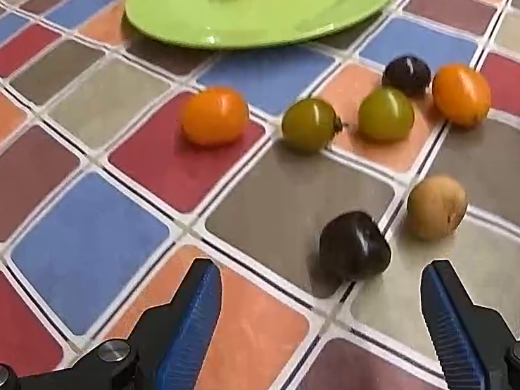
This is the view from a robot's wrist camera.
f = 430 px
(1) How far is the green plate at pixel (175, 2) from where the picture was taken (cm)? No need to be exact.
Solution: 32cm.
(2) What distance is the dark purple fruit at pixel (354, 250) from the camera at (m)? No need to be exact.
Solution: 0.16m.
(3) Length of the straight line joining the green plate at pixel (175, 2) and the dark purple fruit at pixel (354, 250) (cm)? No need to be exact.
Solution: 26cm.
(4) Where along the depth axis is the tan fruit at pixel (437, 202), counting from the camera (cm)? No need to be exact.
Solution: 17cm.
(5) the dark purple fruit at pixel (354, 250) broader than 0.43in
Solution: Yes.
